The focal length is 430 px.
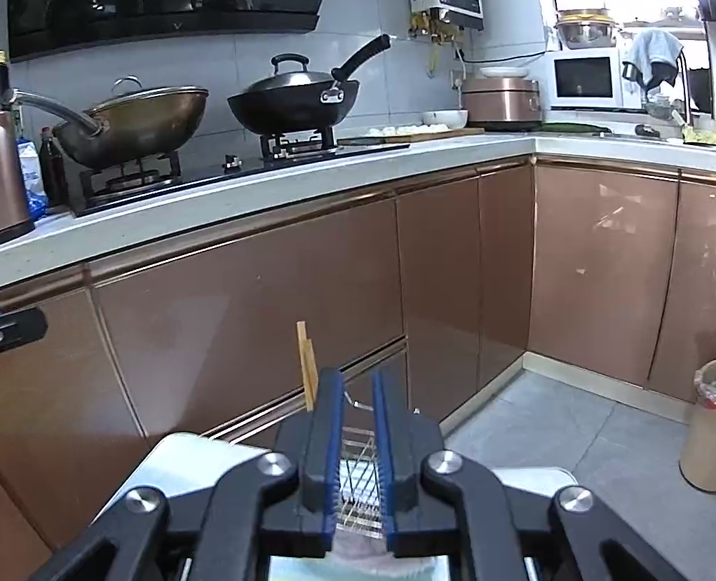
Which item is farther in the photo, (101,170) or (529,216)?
(529,216)

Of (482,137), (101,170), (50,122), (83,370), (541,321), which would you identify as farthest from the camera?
(541,321)

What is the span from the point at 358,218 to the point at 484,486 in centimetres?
69.8

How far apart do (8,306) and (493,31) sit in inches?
73.80

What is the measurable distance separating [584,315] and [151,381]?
3.780ft

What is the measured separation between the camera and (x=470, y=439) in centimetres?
115.0

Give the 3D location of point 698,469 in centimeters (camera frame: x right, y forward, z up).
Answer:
(85.1, 76.3, -46.7)

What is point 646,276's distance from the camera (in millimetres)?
974

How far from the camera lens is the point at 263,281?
2.150ft

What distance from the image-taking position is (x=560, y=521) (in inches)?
2.47

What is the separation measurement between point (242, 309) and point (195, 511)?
1.937 feet

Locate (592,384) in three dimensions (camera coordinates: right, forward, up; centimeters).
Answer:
(75.0, 121.6, -31.0)

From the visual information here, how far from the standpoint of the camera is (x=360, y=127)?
1.385m

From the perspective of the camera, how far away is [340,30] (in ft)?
4.034

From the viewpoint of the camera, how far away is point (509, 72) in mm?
1349

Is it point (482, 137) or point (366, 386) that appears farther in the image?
point (482, 137)

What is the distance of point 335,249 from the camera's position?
2.410 ft
